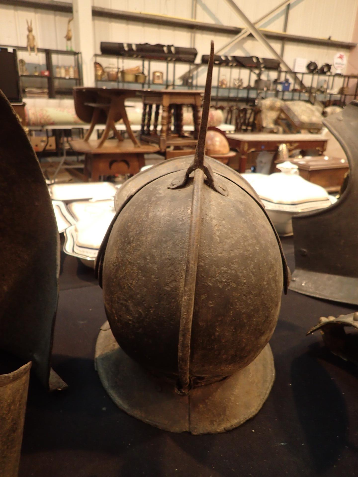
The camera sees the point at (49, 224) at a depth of 958 mm.
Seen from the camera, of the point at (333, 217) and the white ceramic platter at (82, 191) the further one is the white ceramic platter at (82, 191).
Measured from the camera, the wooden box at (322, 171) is 2063 mm away.
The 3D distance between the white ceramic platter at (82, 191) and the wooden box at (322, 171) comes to 1021 mm.
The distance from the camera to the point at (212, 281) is 868 mm.
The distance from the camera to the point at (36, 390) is 1033 mm.
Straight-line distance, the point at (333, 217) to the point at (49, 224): 757 mm.
